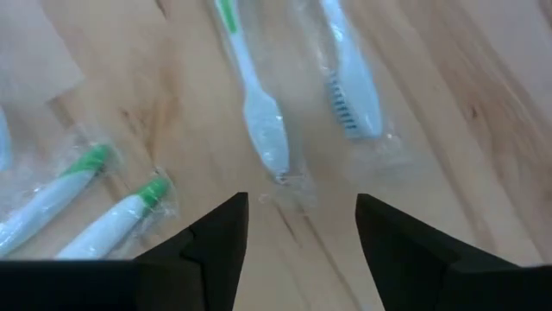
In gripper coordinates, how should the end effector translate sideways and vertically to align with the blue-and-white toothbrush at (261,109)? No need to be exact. Left 2 cm; up 3 cm.
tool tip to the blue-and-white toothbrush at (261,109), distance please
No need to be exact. Approximately 4 cm.
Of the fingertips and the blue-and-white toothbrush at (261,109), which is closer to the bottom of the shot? The fingertips.
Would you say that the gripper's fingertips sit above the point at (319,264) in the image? Yes.
